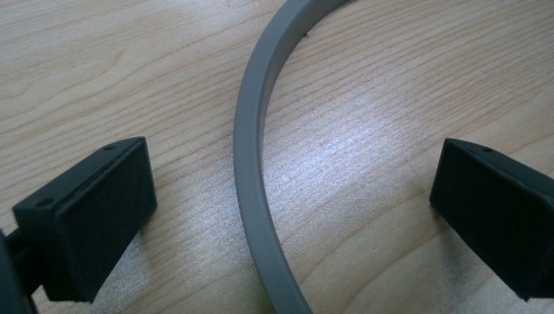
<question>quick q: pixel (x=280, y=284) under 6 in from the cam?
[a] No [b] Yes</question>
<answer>b</answer>
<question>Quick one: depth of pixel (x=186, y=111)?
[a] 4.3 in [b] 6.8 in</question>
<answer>a</answer>
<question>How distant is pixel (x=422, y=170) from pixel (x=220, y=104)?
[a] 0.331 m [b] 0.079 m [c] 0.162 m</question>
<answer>b</answer>
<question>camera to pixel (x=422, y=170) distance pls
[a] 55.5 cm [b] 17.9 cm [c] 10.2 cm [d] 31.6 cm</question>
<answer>c</answer>
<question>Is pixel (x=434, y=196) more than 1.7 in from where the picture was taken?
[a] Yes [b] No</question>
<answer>a</answer>
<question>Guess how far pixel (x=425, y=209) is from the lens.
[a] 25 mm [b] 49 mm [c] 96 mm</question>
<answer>c</answer>
